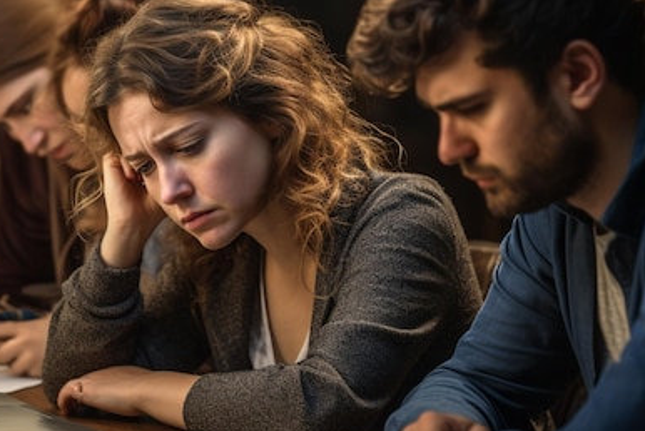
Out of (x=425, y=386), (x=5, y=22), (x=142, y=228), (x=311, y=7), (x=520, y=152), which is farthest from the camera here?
(x=311, y=7)

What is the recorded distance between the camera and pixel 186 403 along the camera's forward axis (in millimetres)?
2044

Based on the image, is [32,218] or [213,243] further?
[32,218]

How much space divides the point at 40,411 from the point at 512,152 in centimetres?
87

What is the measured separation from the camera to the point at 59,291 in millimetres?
3048

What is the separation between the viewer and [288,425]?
76.5 inches

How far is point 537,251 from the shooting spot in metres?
1.87

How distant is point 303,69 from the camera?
2218mm

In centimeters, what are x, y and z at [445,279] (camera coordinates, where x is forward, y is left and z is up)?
(208, -16, -8)

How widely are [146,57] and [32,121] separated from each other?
1.00 metres

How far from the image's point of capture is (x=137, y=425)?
7.03 ft

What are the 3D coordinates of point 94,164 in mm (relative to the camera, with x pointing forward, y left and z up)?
(2526, 361, 81)

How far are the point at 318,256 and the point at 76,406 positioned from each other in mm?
406

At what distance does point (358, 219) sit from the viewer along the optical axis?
7.00 feet

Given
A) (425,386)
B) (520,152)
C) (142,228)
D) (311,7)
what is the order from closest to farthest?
(520,152)
(425,386)
(142,228)
(311,7)

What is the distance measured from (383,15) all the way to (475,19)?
0.37 ft

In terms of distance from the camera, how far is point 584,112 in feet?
5.33

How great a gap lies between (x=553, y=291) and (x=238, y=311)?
0.56 metres

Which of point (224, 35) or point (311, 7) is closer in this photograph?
point (224, 35)

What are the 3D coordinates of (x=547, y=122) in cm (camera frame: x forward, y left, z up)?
(160, -22, 9)

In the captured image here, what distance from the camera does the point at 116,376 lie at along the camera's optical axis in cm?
221

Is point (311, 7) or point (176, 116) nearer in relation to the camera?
point (176, 116)

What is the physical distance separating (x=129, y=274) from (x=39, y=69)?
0.92m
